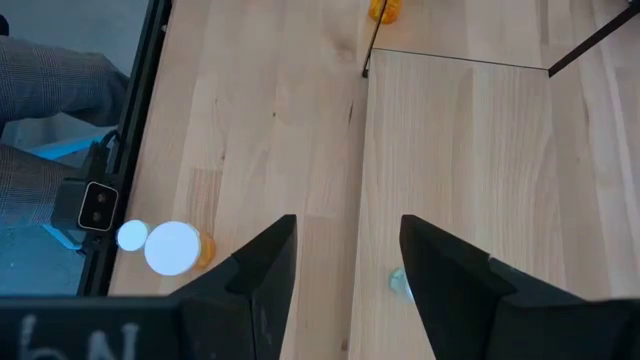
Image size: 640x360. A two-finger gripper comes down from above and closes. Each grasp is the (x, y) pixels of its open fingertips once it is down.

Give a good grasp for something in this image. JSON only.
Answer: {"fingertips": [[163, 285], [176, 214]]}

